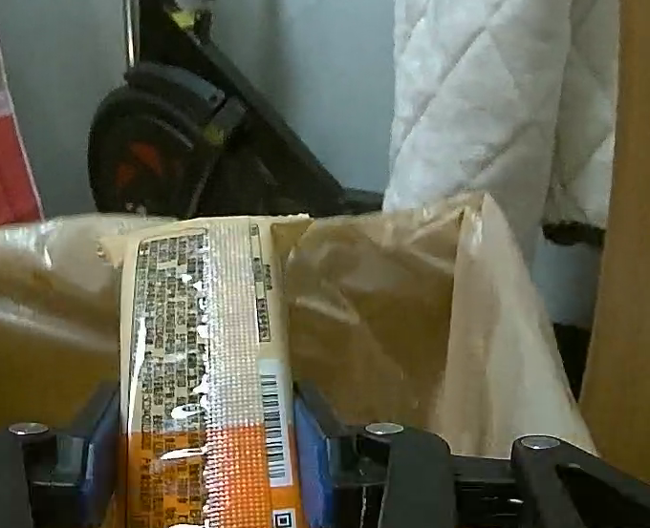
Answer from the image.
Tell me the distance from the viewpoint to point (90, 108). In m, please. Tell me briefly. Around 1.47 m.
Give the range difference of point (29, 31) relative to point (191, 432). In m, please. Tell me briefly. by 1.20 m
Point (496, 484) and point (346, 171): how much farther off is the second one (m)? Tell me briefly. Approximately 1.26 m.
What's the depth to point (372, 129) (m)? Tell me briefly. Approximately 1.29 m.
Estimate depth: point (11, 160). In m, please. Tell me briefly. Close to 1.02 m.
